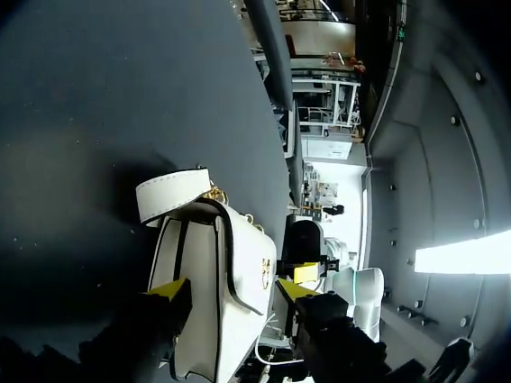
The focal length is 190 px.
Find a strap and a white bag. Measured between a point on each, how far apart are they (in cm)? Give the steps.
Strap: pixel (172, 191), depth ≈ 9.0 cm
White bag: pixel (210, 245), depth ≈ 11.2 cm
Offset in the image plane ≈ 3.4 cm
Depth offset = 11.2 − 9.0 = 2.2 cm
Straight-line distance = √(offset in the image plane² + depth offset²) = √(3.4² + 2.2²) = 4.0 cm
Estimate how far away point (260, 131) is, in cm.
34.7
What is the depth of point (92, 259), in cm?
7.8
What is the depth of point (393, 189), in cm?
388.4
